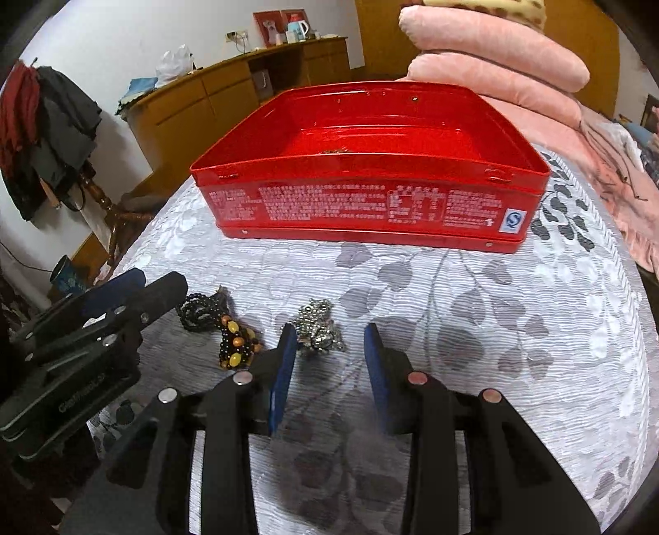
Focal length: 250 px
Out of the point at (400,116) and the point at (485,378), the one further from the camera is the point at (400,116).
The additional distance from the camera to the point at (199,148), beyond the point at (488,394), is 119.7 centimetres.
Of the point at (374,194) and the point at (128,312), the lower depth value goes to the point at (128,312).
